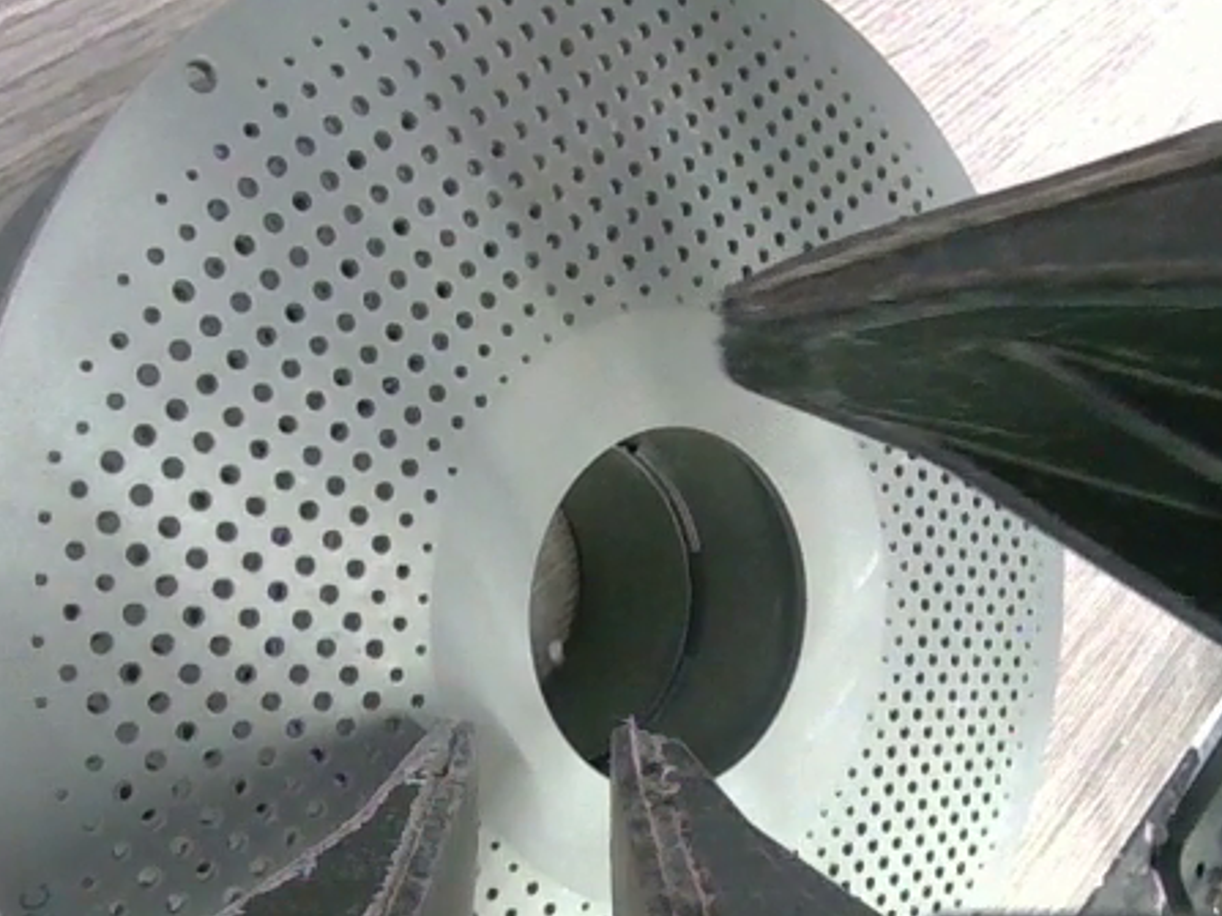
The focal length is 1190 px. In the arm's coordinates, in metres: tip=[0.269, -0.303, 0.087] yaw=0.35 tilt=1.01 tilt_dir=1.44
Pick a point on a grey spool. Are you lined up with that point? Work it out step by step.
Grey spool: pixel (343, 299)
Where the gripper would land, going straight down: (507, 738)
Offset right in the picture ≈ -0.024 m
Offset up in the picture ≈ 0.054 m
Picture right, in the arm's axes = (cos(yaw), sin(yaw)) = (cos(0.35), sin(0.35)) = (0.939, 0.343)
Picture up, in the arm's axes = (-sin(yaw), cos(yaw)) = (-0.343, 0.939)
Move = offset right × picture right + offset up × picture up = -0.024 × (0.939, 0.343) + 0.054 × (-0.343, 0.939) = (-0.041, 0.042) m
Goal = tip + move = (0.269, -0.303) + (-0.041, 0.042) = (0.228, -0.261) m
Distance to move = √((-0.041)² + 0.042²) = 0.059 m
Lined up (within 0.02 m)? 0.059 ≥ 0.02, so no
